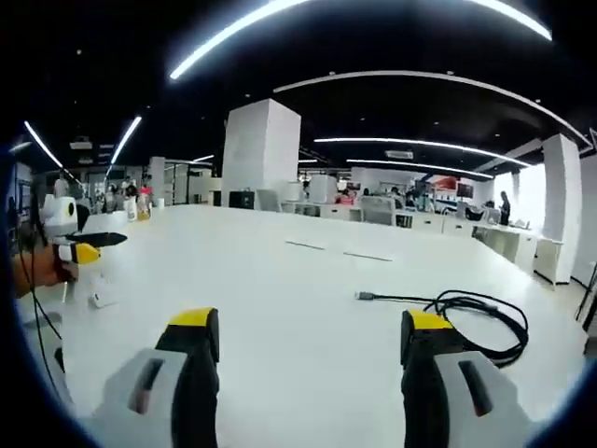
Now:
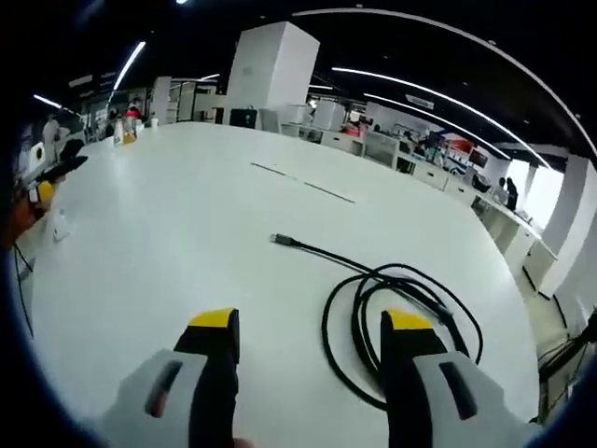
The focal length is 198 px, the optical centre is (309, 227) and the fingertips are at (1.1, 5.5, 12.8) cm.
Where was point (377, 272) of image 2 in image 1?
[438, 299]
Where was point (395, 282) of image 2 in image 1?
[452, 302]
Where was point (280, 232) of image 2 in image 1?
[361, 291]
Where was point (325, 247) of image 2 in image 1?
[396, 294]
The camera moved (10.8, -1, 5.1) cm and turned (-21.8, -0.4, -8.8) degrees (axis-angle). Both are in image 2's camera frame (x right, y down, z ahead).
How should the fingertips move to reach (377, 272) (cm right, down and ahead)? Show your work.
In image 1: (438, 299)
Lens distortion: too large to triangulate
Depth by eye ≈ 21.5 cm
Right of the camera ≈ 7.9 cm
Down from the camera ≈ 5.2 cm
Offset = (right, down, depth) − fingertips = (7.9, 5.2, 21.5) − (1.1, 5.5, 12.8) = (6.8, -0.3, 8.7) cm
Is that point where the fingertips would close? no
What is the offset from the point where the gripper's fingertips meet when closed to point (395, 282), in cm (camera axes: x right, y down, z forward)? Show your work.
In image 1: (452, 302)
Lens distortion: too large to triangulate
Depth by eye ≈ 20.2 cm
Right of the camera ≈ 9.7 cm
Down from the camera ≈ 6.2 cm
Offset = (right, down, depth) − fingertips = (9.7, 6.2, 20.2) − (1.1, 5.5, 12.8) = (8.6, 0.7, 7.4) cm
Is that point where the fingertips would close? no
